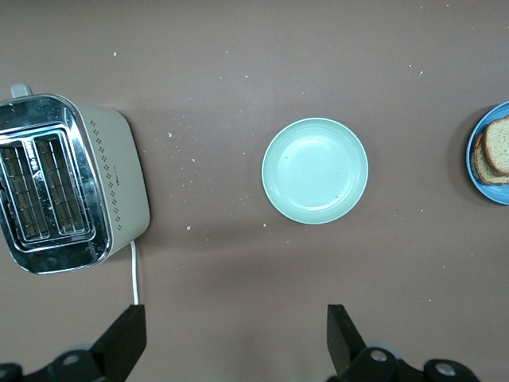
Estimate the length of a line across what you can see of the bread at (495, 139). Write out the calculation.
True span ≈ 8.8 cm
Endpoints: (495, 120), (495, 170)
Span in the image = 170 - 120 = 50 px
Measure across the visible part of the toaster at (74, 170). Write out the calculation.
True span ≈ 23.4 cm
Endpoints: (74, 102), (74, 269)
Span in the image = 269 - 102 = 167 px
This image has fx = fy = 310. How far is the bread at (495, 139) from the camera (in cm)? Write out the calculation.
Depth = focal length · true span / span in the image = 310 · 8.8 / 50 = 54.6 cm
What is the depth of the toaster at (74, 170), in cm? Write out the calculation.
Depth = focal length · true span / span in the image = 310 · 23.4 / 167 = 43.4 cm
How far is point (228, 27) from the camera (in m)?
0.558
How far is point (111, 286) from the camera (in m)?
0.632
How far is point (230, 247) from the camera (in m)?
0.618
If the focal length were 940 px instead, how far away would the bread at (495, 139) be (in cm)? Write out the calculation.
Depth = focal length · true span / span in the image = 940 · 8.8 / 50 = 165.4 cm
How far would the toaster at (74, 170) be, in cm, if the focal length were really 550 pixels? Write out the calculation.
Depth = focal length · true span / span in the image = 550 · 23.4 / 167 = 77.1 cm
